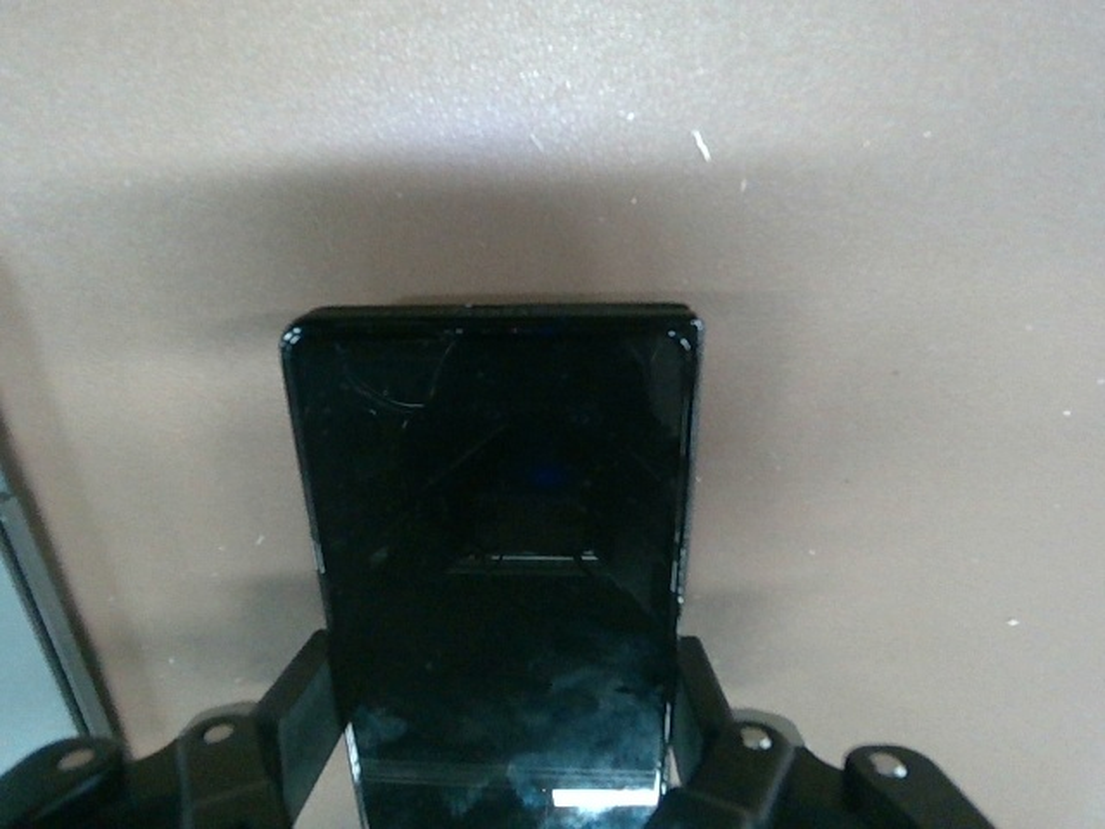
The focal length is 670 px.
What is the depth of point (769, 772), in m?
0.101
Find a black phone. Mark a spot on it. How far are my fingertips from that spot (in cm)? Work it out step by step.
Where the fingertips would meet: pixel (512, 660), depth: about 16.4 cm
Black phone: pixel (496, 449), depth: about 12.0 cm
Forward = object depth - fingertip depth = 12.0 - 16.4 = -4.4 cm
Right of the fingertips: about 0.0 cm
Down from the fingertips: about -5.4 cm
Straight-line distance = sqrt(forward^2 + right^2 + down^2) = sqrt((-4.4)^2 + 0.0^2 + (-5.4)^2) = 7.0 cm
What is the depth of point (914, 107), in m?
0.118
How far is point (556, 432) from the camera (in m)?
0.119
